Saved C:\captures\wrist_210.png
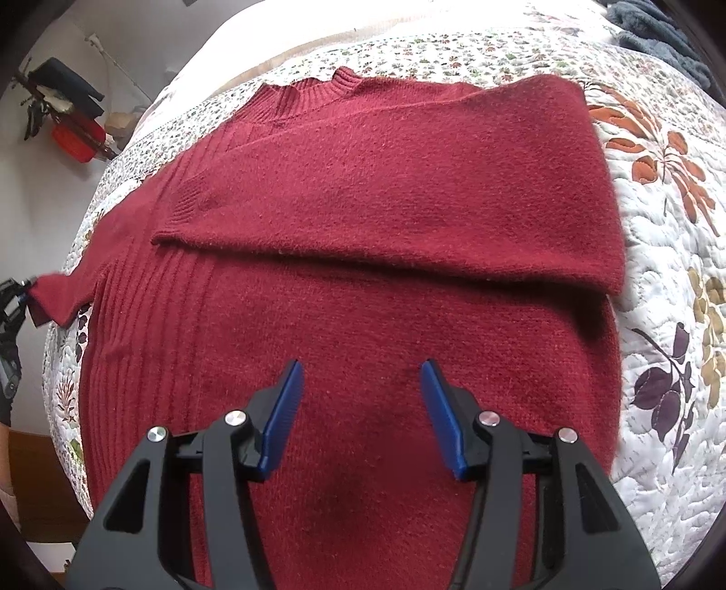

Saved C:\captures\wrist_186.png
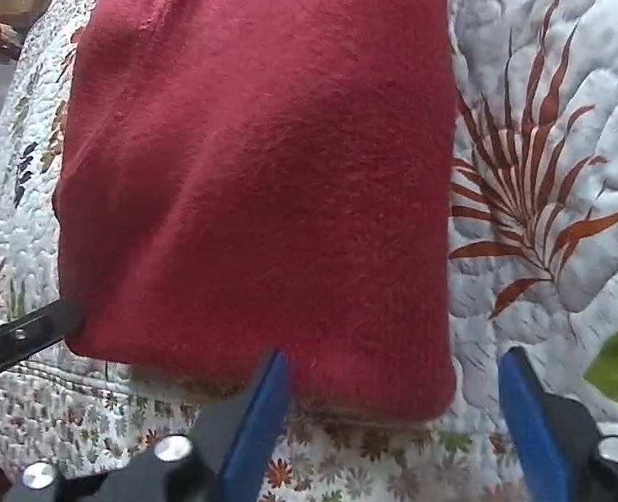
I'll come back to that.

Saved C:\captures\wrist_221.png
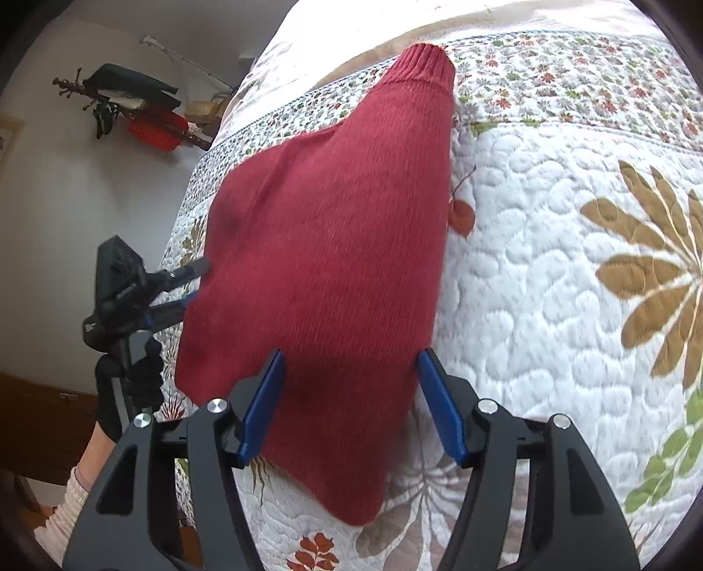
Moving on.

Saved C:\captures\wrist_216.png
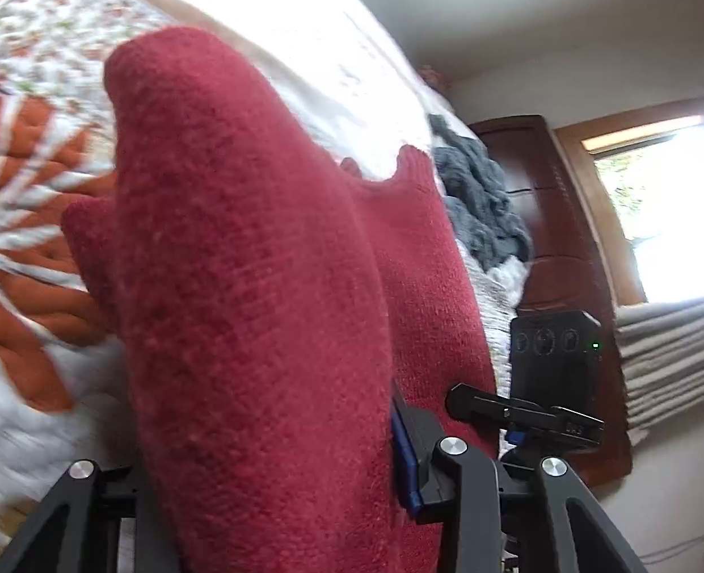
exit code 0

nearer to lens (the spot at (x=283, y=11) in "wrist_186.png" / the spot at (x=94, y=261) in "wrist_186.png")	spot at (x=283, y=11) in "wrist_186.png"
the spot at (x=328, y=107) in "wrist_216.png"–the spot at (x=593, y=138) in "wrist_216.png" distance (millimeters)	1727
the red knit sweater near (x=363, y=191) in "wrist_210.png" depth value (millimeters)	161
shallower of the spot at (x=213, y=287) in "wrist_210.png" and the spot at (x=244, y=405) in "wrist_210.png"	spot at (x=244, y=405) in "wrist_210.png"
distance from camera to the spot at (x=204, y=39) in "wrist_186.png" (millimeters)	217
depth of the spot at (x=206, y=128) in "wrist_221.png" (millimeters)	1649
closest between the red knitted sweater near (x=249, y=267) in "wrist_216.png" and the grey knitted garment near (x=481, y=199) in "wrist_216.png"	red knitted sweater
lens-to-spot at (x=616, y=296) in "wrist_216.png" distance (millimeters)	1232
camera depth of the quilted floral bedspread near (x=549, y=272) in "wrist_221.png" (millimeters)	119
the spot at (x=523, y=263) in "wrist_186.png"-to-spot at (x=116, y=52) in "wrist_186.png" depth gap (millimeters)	99
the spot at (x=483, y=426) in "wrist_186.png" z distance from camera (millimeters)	155
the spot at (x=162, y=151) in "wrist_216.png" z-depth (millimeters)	46
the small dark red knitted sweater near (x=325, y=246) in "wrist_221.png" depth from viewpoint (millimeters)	137
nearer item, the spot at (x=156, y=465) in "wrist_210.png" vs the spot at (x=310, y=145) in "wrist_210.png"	spot at (x=156, y=465) in "wrist_210.png"
